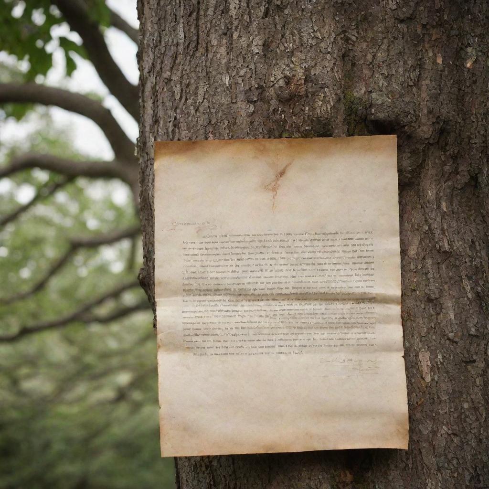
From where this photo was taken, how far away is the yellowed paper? 0.705 meters
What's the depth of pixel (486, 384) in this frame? 0.701 meters
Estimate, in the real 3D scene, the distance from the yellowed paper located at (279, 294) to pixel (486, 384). 0.205 meters
